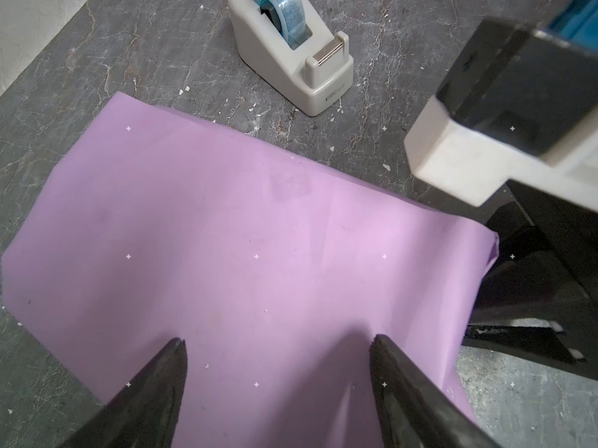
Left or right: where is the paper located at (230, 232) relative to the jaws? left
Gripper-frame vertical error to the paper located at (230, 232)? up 2.7 cm
